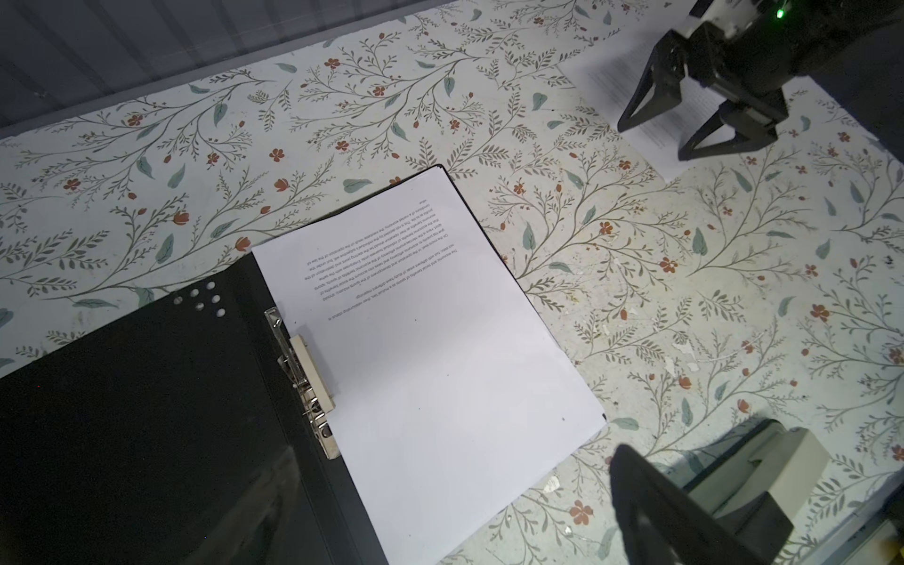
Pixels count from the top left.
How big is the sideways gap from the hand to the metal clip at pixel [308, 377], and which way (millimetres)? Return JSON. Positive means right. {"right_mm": -119}
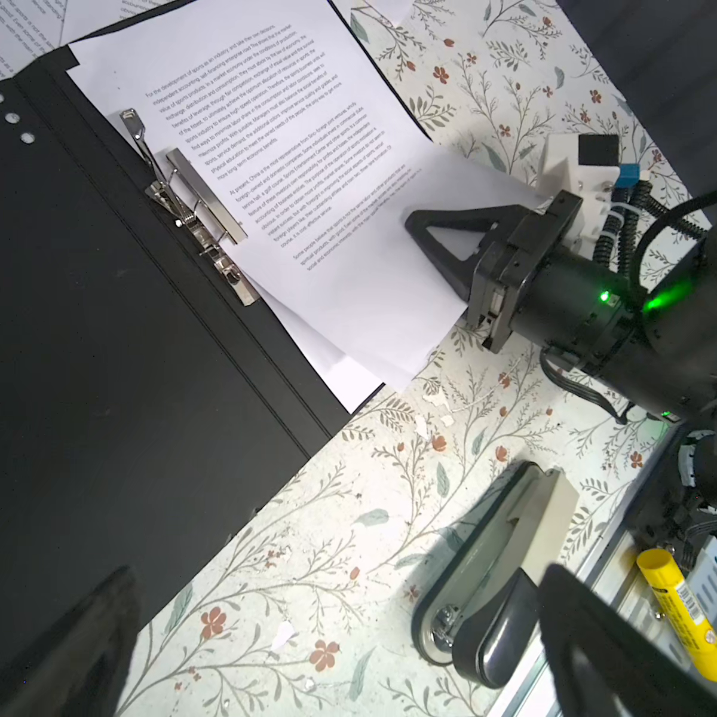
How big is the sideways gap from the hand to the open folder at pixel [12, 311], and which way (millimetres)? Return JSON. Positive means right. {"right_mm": -190}
